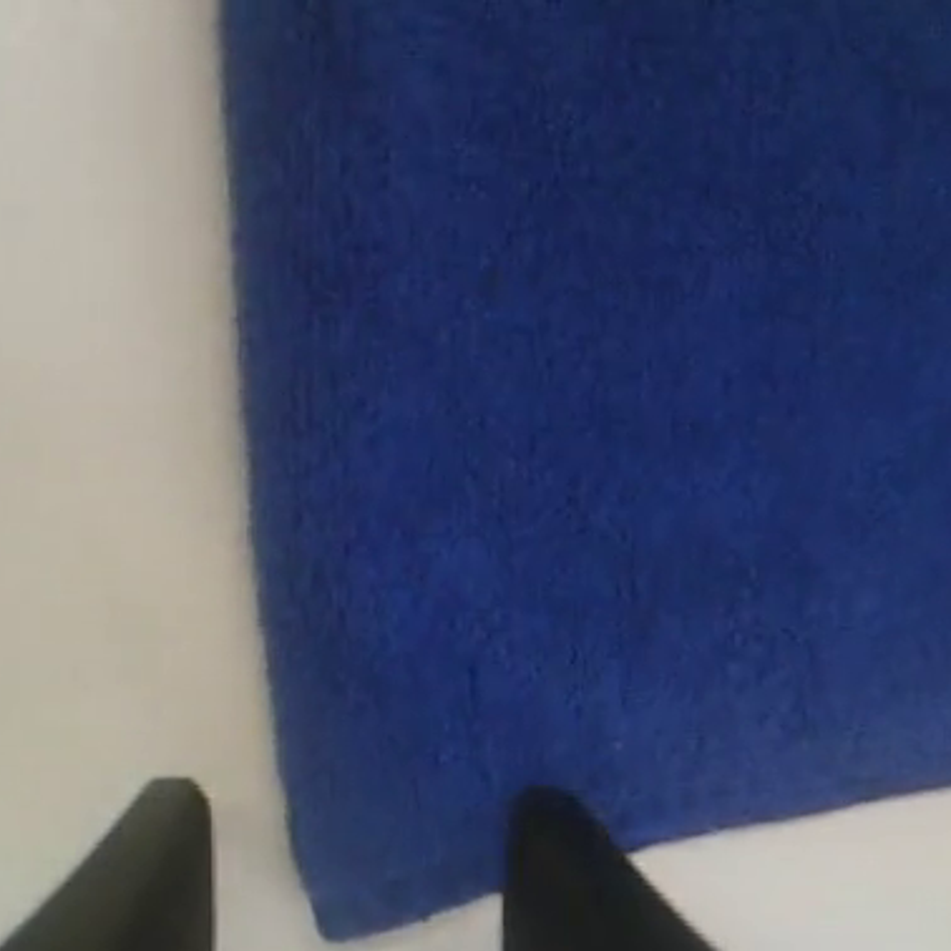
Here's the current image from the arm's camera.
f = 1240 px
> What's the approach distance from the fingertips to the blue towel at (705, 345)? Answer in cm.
Roughly 4.8 cm.
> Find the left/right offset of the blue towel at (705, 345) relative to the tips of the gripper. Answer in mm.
43 mm to the right to line up with the blue towel at (705, 345).
